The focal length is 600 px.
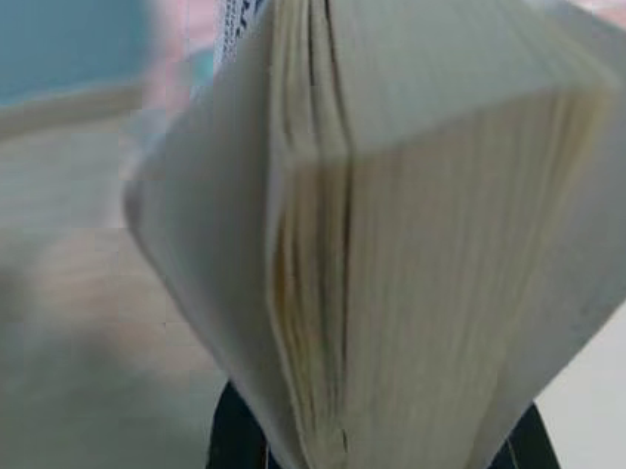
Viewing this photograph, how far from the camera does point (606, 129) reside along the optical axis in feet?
0.217

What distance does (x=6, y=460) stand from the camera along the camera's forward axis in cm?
76.9

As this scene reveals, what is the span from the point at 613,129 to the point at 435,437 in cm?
4.0

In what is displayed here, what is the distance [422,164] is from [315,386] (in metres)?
0.024

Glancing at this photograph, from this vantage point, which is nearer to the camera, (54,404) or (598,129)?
(598,129)

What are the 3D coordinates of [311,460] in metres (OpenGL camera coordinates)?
(0.000, -0.023, -0.063)

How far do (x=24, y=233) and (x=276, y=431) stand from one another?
2.955 feet

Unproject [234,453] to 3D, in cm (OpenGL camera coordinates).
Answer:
(-0.9, -2.4, -6.8)

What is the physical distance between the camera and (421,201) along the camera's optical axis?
5.7cm

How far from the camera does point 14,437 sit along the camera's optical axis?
0.774 m

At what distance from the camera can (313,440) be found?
0.062 meters

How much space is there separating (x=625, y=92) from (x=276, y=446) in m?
0.056

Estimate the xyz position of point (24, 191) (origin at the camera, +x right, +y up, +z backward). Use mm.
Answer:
(-431, 65, -892)

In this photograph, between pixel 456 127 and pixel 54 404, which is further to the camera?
pixel 54 404

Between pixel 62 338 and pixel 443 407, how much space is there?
829 mm

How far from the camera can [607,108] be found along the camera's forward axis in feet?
0.199

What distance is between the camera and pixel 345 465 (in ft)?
0.209

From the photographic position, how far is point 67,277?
0.838 meters

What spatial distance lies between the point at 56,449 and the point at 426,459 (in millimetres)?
818

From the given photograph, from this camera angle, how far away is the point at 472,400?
0.209 feet
